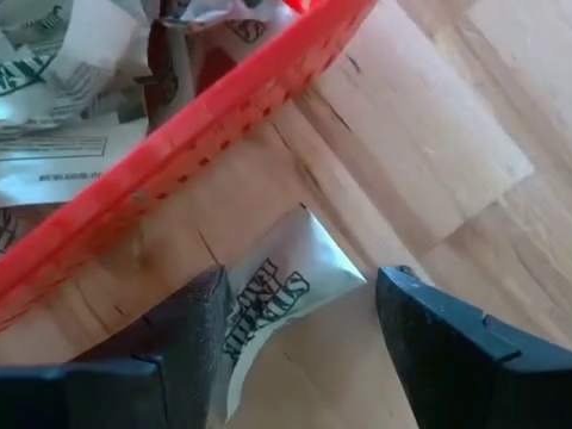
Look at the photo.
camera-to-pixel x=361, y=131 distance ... 11.2 cm
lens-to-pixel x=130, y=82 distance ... 9.8 cm
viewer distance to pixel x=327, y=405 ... 10.5 cm
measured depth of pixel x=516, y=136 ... 11.1 cm
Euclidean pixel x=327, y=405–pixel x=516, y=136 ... 9.2 cm
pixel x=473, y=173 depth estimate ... 11.1 cm
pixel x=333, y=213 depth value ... 10.9 cm
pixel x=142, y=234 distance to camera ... 11.0 cm
